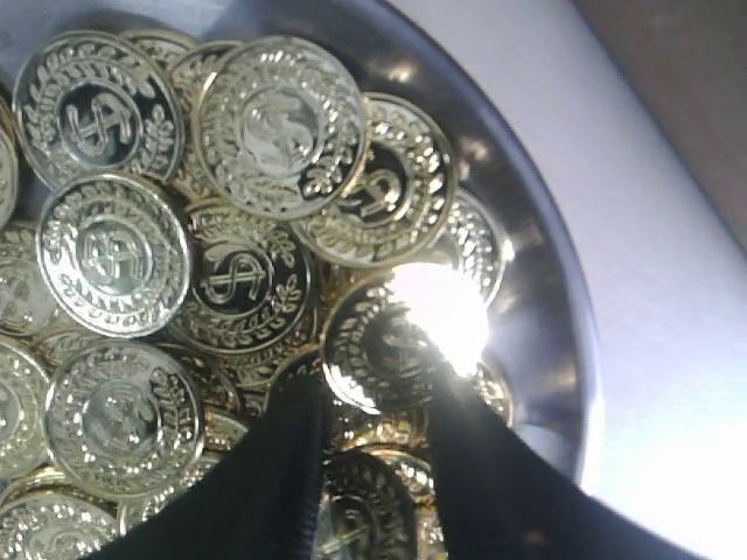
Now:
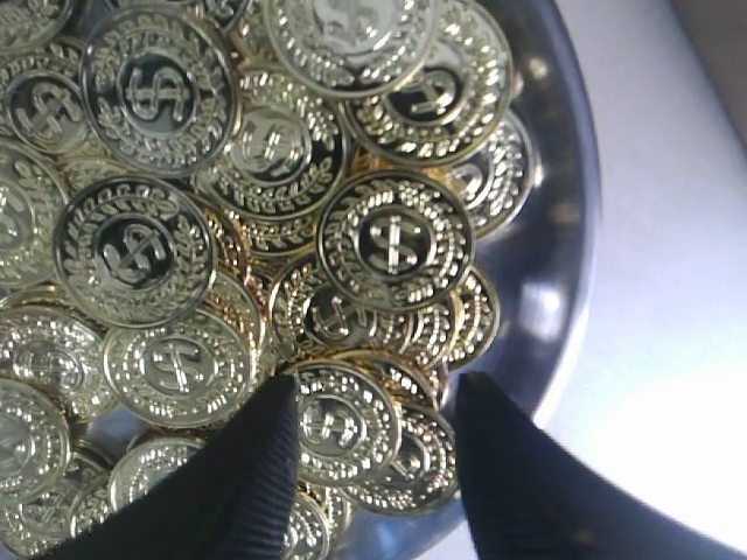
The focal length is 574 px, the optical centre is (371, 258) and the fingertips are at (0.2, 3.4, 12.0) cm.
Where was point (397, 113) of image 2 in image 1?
[349, 220]
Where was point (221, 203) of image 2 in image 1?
[197, 346]
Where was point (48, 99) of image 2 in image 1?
[13, 283]
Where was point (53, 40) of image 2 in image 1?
[6, 228]
